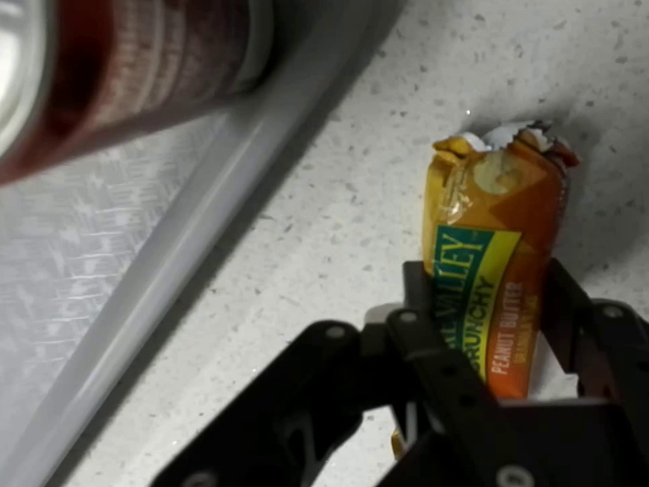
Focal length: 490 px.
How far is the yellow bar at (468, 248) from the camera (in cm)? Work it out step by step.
Real size ≈ 3.8 cm
Opposite edges: (421, 238), (545, 265)
Size in pixels = √((545 − 421)² + (265 − 238)²) = 127 px
Depth = focal length × real size / size in pixels = 490 × 3.8 / 127 = 14.7 cm
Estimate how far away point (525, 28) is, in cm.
15.2
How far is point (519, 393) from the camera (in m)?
0.164
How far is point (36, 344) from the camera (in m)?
0.194
